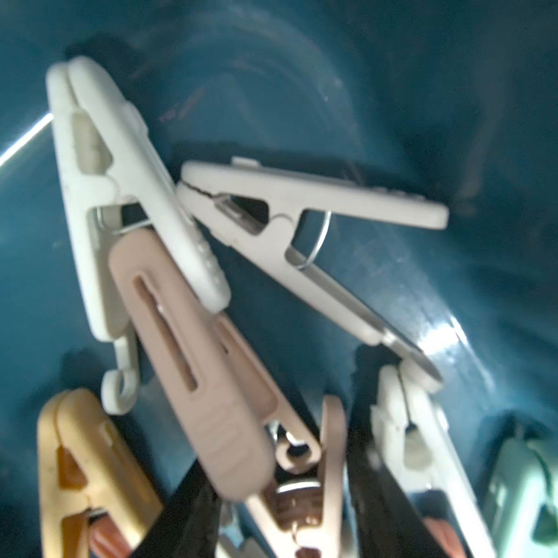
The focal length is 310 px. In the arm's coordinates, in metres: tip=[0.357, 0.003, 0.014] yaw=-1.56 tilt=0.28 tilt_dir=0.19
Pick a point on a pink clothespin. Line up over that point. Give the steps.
Pink clothespin: pixel (300, 512)
Going straight down, the gripper lands at: (280, 450)
Error right in the picture ≈ 0.006 m
Error up in the picture ≈ -0.011 m
Picture right, in the arm's axes = (cos(yaw), sin(yaw)) = (cos(-1.56), sin(-1.56)) = (0.011, -1.000)
Picture up, in the arm's axes = (-sin(yaw), cos(yaw)) = (1.000, 0.011)
Move = error right × picture right + error up × picture up = 0.006 × (0.011, -1.000) + (-0.011) × (1.000, 0.011) = (-0.011, -0.006) m
Target = tip + move = (0.357, 0.003) + (-0.011, -0.006) = (0.346, -0.003) m
Length of the move = √((-0.011)² + (-0.006)²) = 0.013 m
Lined up to begin with (within 0.02 m)? 0.013 < 0.02, so yes
